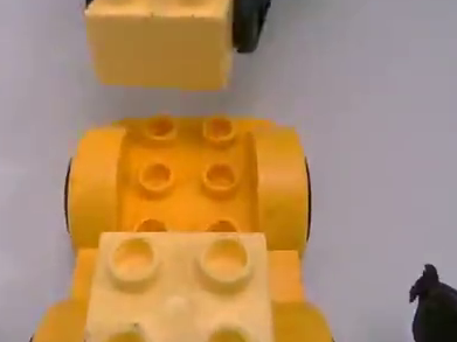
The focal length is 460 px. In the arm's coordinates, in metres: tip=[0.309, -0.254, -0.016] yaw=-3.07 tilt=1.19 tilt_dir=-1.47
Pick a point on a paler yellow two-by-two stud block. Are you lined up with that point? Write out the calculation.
Paler yellow two-by-two stud block: pixel (179, 327)
Spot straight below the gripper: (192, 308)
Offset right in the image: about -0.001 m
Offset up in the image: about -0.010 m
Image right, in the arm's axes = (cos(yaw), sin(yaw)) = (cos(-3.07), sin(-3.07)) = (-0.997, -0.072)
Image up, in the arm's axes = (-sin(yaw), cos(yaw)) = (0.072, -0.997)
Move = offset right * image right + offset up * image up = -0.001 * (-0.997, -0.072) + (-0.010) * (0.072, -0.997) = (0.000, 0.010) m
Goal = tip + move = (0.309, -0.254) + (0.000, 0.010) = (0.309, -0.244) m
Length of the move = sqrt(0.000^2 + 0.010^2) = 0.010 m
Lined up (within 0.02 m)? 0.010 < 0.02, so yes
